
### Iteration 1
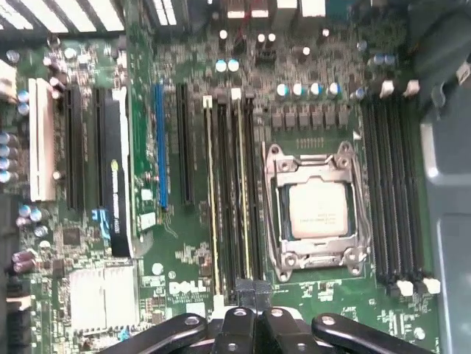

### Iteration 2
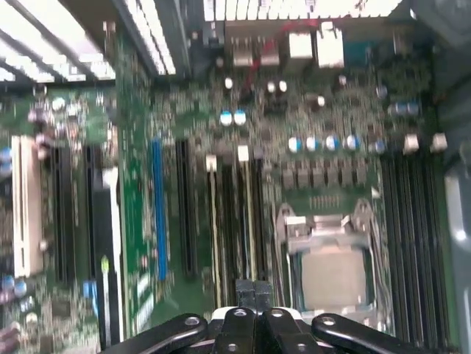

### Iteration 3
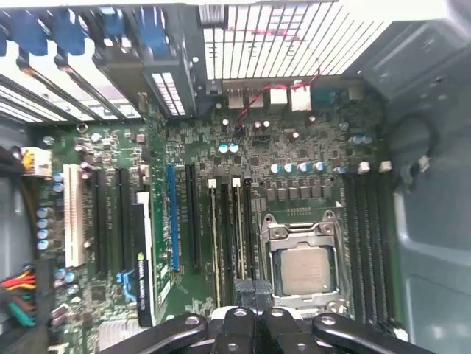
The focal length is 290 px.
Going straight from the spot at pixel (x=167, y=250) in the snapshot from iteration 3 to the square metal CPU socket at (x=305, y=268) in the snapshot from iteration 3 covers 0.121m.
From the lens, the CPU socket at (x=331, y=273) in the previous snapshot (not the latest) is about 0.197m away.
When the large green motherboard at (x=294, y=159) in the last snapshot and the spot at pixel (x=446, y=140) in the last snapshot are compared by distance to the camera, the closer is the spot at pixel (x=446, y=140) in the last snapshot.
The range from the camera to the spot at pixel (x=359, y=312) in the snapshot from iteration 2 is 0.197m.
